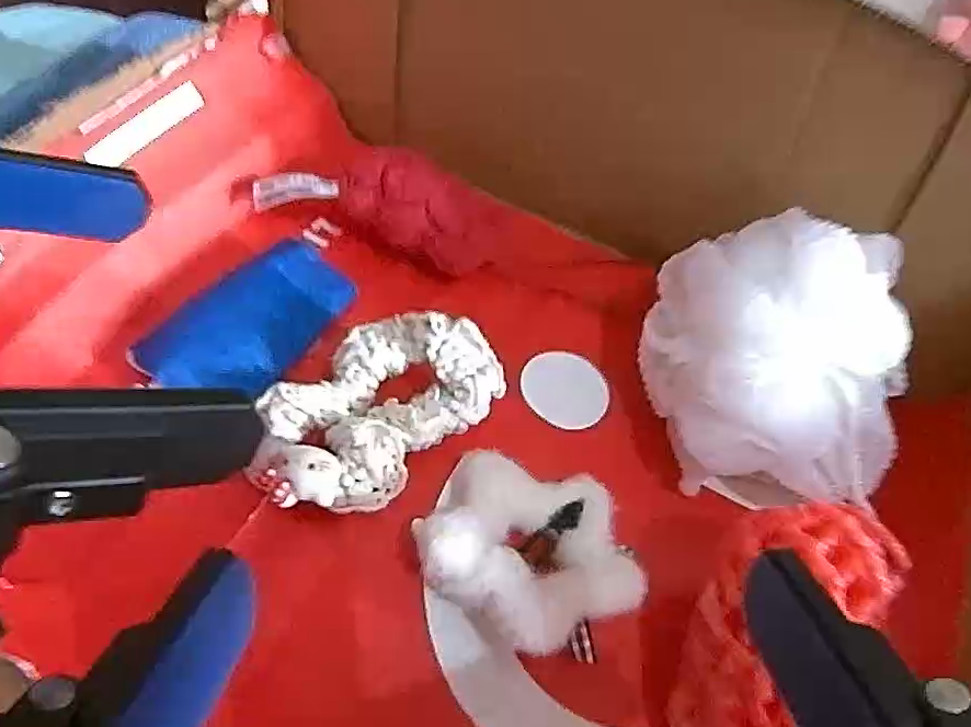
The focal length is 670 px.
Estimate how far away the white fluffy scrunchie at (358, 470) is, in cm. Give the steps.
Physical span ~ 7.4 cm
Opposite edges: (270, 488), (482, 335)
Span in the image = sqrt((482 - 270)**2 + (488 - 335)**2) = 261 px
Distance = focal length * physical span / span in the image = 670 * 7.4 / 261 = 19.0 cm
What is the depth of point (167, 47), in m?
0.23
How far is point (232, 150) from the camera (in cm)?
25.7
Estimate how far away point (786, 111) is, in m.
0.20
